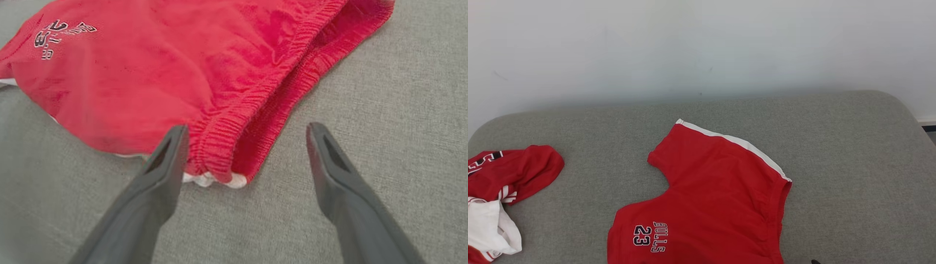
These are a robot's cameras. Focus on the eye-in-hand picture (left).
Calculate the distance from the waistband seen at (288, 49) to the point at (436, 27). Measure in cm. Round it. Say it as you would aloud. Twelve centimetres
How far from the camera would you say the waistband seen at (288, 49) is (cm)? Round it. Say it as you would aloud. Twenty centimetres
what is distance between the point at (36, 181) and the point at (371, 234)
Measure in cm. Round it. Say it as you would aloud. Twenty-five centimetres
